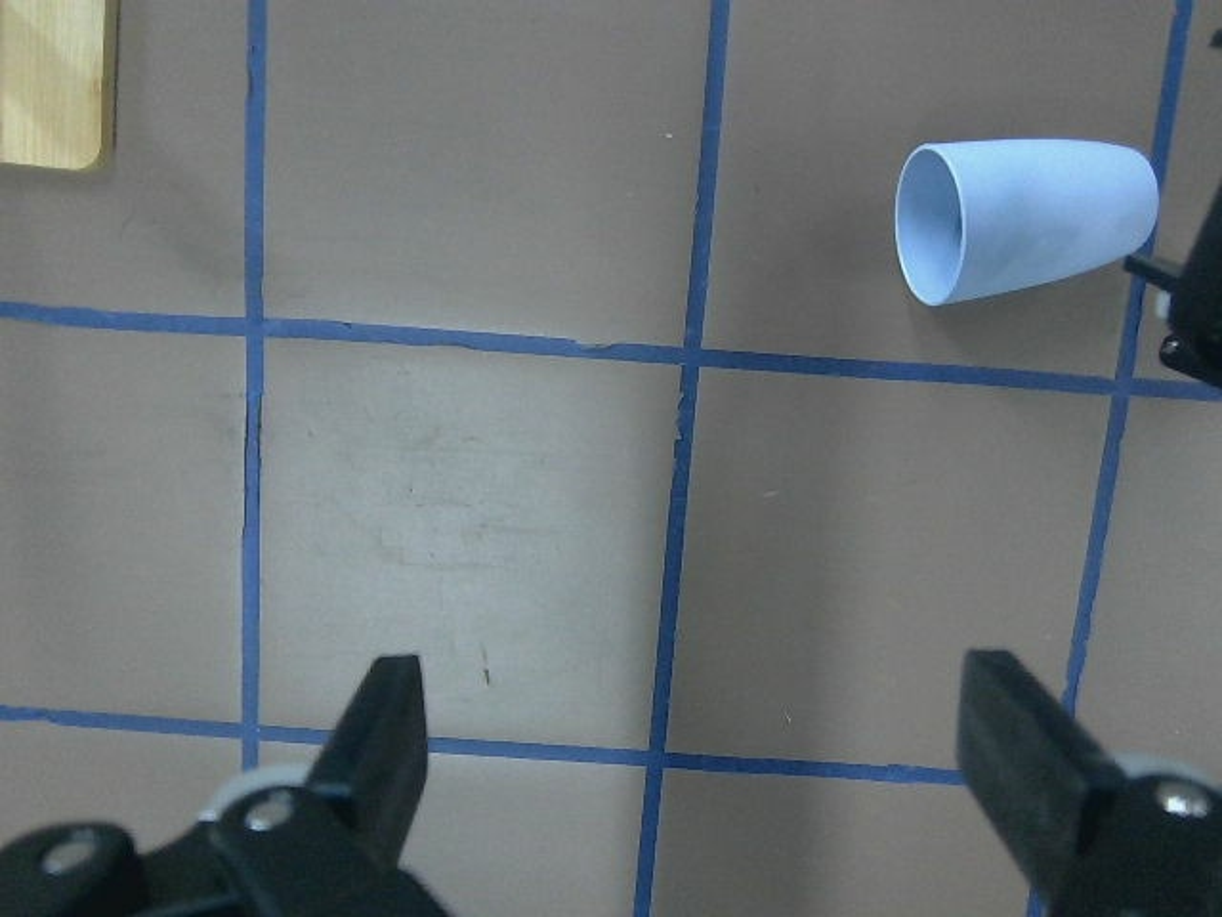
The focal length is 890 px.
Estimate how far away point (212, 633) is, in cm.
50.9
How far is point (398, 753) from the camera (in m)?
0.13
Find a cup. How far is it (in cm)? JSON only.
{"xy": [995, 214], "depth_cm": 39.9}
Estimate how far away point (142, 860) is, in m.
0.10
